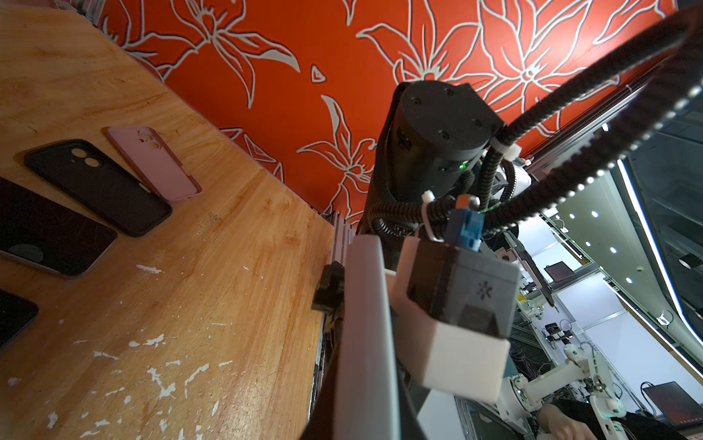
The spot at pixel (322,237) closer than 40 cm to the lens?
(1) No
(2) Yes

(1) No

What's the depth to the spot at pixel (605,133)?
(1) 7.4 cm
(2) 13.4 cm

(1) 7.4 cm

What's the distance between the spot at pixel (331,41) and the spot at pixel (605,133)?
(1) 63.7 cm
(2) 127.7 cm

(1) 63.7 cm

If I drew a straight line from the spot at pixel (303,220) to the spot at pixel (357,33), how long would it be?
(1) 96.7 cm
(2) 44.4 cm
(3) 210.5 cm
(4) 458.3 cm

(2) 44.4 cm

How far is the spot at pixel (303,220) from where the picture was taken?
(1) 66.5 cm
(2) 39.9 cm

(1) 66.5 cm

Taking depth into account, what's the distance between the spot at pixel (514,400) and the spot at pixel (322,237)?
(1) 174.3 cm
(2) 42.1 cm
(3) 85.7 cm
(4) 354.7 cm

(3) 85.7 cm

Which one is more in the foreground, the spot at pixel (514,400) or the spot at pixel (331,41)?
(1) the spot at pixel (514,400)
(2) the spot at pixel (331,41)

(2) the spot at pixel (331,41)

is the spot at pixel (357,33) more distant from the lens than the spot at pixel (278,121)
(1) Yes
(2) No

(2) No

